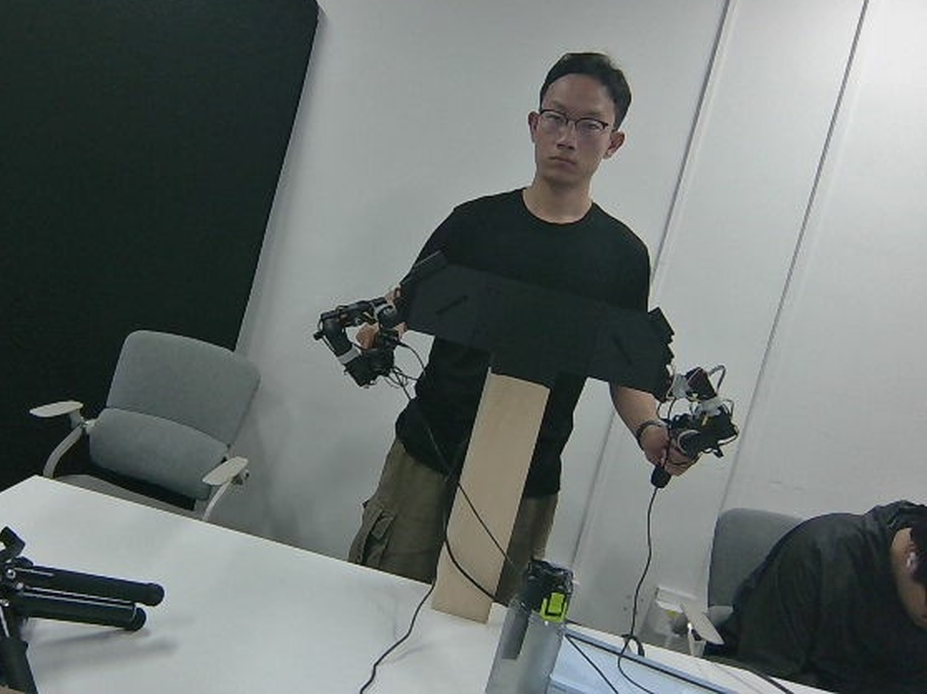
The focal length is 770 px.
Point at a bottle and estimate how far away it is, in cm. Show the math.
Location: (534, 626)
Edges: (503, 624), (561, 639)
Size in pixels = √((561 − 503)² + (639 − 624)²) = 60 px
Real size ≈ 6.7 cm
Distance = focal length × real size / size in pixels = 770 × 6.7 / 60 = 86.0 cm
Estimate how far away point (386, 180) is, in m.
2.50
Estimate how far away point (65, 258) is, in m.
2.40
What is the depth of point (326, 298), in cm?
255.0
